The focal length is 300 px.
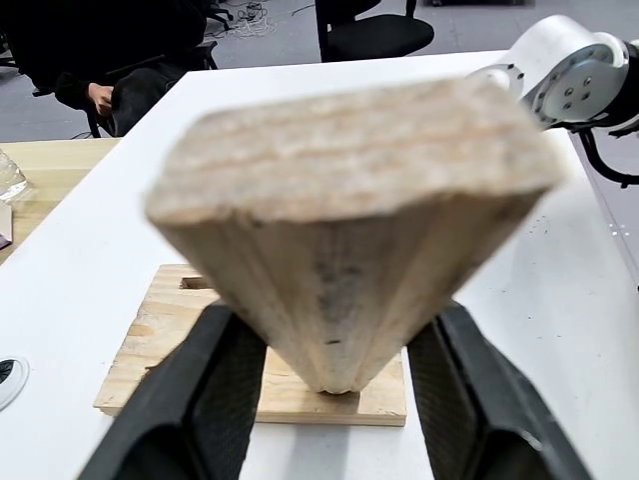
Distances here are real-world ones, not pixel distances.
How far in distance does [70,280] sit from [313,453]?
0.278m

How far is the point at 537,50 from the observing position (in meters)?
0.230

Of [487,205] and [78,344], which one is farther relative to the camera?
[78,344]

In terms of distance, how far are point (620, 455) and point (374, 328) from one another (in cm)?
24.5

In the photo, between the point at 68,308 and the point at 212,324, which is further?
the point at 68,308

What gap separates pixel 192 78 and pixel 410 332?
648 millimetres

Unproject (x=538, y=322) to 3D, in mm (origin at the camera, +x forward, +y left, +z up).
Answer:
(244, -169, -48)

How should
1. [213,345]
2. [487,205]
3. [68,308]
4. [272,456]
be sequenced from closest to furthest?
[487,205]
[213,345]
[272,456]
[68,308]

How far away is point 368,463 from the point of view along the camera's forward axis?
19.5cm

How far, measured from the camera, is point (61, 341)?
0.837ft

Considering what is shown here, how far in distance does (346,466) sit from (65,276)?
0.309 meters

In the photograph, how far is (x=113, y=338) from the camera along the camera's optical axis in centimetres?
25.4

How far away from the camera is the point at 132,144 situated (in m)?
0.420

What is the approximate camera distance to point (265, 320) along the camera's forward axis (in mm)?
65

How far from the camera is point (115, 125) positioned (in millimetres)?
792

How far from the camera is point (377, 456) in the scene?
197 mm

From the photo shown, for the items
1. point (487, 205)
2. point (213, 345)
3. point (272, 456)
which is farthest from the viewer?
point (272, 456)

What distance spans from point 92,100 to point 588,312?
1.153m

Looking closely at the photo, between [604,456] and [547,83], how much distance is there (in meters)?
0.260

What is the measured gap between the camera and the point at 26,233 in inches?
13.73

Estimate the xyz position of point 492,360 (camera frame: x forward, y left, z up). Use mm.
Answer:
(59, -32, -19)

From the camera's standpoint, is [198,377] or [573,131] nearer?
[198,377]

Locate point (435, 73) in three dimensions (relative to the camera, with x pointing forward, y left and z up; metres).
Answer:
(0.504, -0.177, 0.314)
